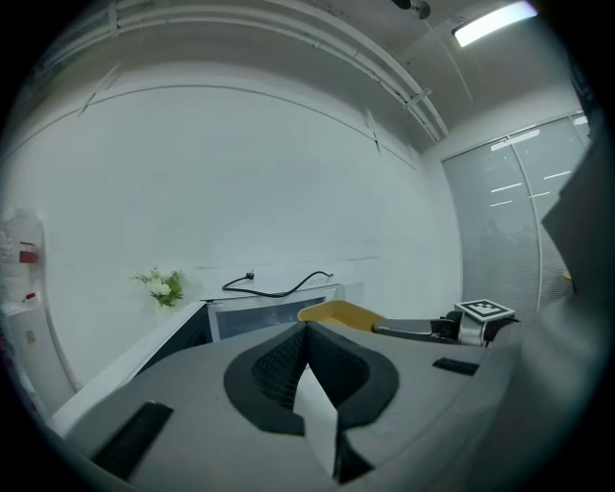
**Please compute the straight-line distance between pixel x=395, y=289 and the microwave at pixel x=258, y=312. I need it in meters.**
About 1.125 m, straight-line.

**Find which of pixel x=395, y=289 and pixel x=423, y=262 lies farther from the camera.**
Pixel x=423, y=262 is farther.

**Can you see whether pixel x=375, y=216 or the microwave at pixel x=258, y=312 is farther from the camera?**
It would be pixel x=375, y=216.

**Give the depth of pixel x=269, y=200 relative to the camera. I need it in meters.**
Close to 0.716 m.

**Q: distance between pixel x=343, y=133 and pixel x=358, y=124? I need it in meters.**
My estimate is 0.373 m.

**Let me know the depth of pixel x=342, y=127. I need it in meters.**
Around 1.059 m.

